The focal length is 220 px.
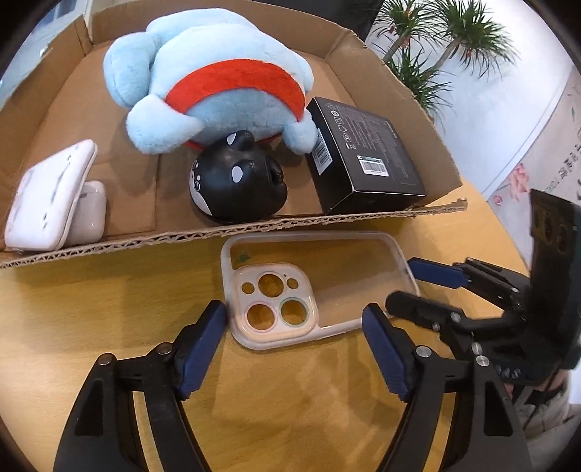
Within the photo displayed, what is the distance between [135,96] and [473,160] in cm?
196.8

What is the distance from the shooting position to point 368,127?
0.18m

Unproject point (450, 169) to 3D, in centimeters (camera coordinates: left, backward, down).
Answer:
(-17.1, -18.8, -8.1)

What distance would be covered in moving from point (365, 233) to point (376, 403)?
0.442ft

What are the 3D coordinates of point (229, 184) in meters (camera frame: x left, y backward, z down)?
(0.029, -0.107, -0.030)

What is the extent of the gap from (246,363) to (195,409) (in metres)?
0.04

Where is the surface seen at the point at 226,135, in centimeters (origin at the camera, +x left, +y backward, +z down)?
(3.6, -11.6, -6.3)

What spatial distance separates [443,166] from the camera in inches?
7.67

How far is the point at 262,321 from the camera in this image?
125mm

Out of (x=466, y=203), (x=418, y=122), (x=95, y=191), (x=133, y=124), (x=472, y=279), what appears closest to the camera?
(x=133, y=124)

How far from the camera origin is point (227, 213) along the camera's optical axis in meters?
0.12

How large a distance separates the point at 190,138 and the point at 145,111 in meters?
0.03

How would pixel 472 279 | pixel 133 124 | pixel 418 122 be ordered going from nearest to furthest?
pixel 133 124 < pixel 472 279 < pixel 418 122

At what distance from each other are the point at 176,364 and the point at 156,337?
47 mm

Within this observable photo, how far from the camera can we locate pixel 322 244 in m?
0.17

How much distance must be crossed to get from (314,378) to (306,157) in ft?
0.56

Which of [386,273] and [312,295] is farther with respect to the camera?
[386,273]

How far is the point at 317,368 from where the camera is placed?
122 mm

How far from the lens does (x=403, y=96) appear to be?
0.23m

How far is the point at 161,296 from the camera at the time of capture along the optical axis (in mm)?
118

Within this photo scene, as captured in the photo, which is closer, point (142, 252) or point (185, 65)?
point (185, 65)

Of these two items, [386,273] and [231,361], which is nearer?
[231,361]

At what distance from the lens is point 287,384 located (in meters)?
0.11
